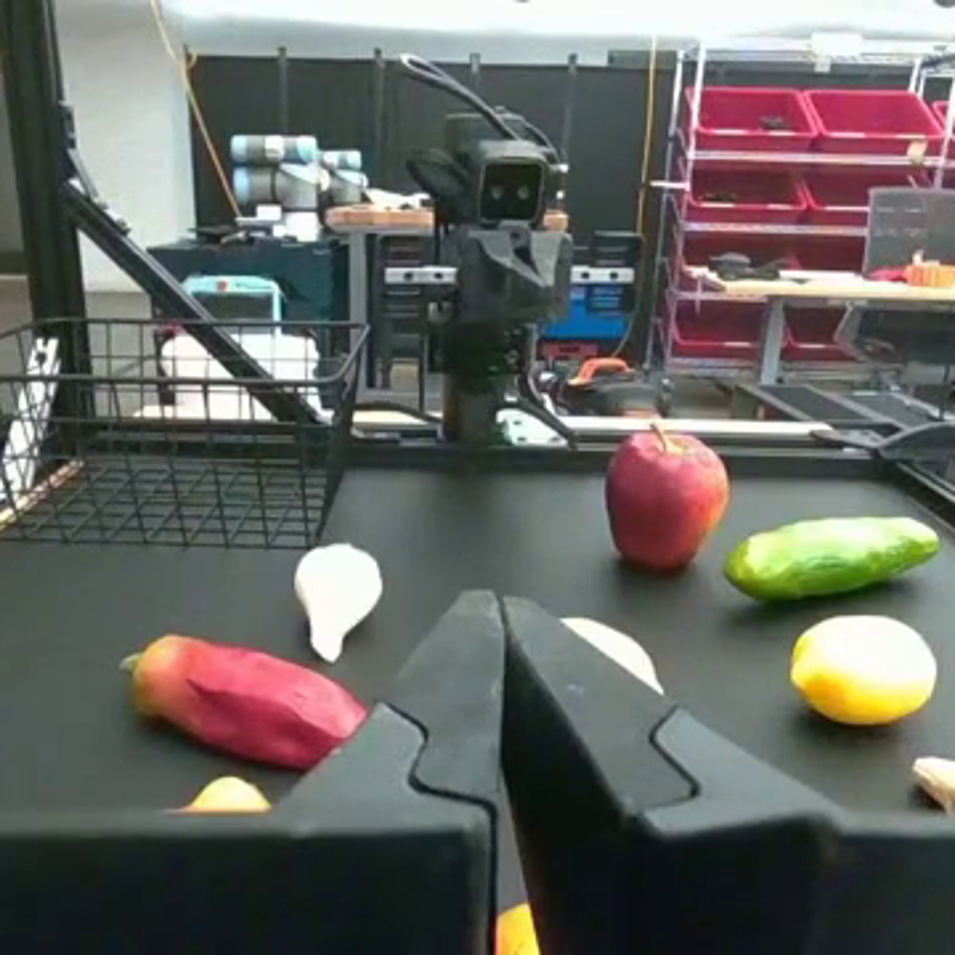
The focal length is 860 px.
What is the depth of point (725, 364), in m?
3.834
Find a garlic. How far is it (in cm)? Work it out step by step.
Position in the image: (340, 582)
Opposite edges: (299, 571), (363, 619)
Size in pixels = √((363 − 299)² + (619 − 571)²) = 80 px
True size ≈ 4.6 cm
Distance from the camera = focal length × true size / size in pixels = 860 × 4.6 / 80 = 49.4 cm
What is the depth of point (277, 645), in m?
0.470
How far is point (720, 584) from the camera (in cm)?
55.0
